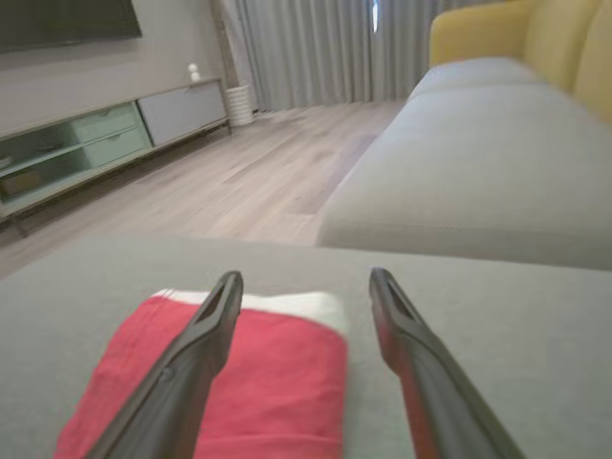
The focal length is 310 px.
How far is the low cabinet at (x=72, y=146) from me, looking through this camera? A rough figure will do. Answer in a sentence. Answer: The camera is separated from the low cabinet at (x=72, y=146) by 1.8 m.
Work out how far pixel (x=102, y=115) is from the camera's viewpoint. A rough figure will do. Answer in a sentence. Answer: Measured from the camera, pixel (x=102, y=115) is 1.9 m away.
distance from camera to pixel (x=50, y=179)? A rough figure will do. Answer in a sentence. Answer: The depth of pixel (x=50, y=179) is 1.8 m.
Guess how far pixel (x=146, y=81) is from the lens. A rough figure will do. Answer in a sentence. Answer: The camera is separated from pixel (x=146, y=81) by 2.6 m.
Could you tell me how far apart the low cabinet at (x=72, y=146) and pixel (x=227, y=109) really are? A rough figure will do. Answer in a sentence. Answer: The low cabinet at (x=72, y=146) and pixel (x=227, y=109) sit about 1.5 m from each other.
Estimate how far from the lens pixel (x=227, y=109) is. A rough figure will do. Answer in a sentence. Answer: Seen from the camera, pixel (x=227, y=109) lies at a depth of 3.0 m.
At what distance from the camera does pixel (x=62, y=104) appear? A rough figure will do. Answer in a sentence. Answer: The estimated depth of pixel (x=62, y=104) from the camera is 2.0 m.
Measure how far pixel (x=536, y=308) and pixel (x=62, y=104) are from each other. A rough figure will do. Answer in a sentence. Answer: The straight-line distance between pixel (x=536, y=308) and pixel (x=62, y=104) is 2.6 m.
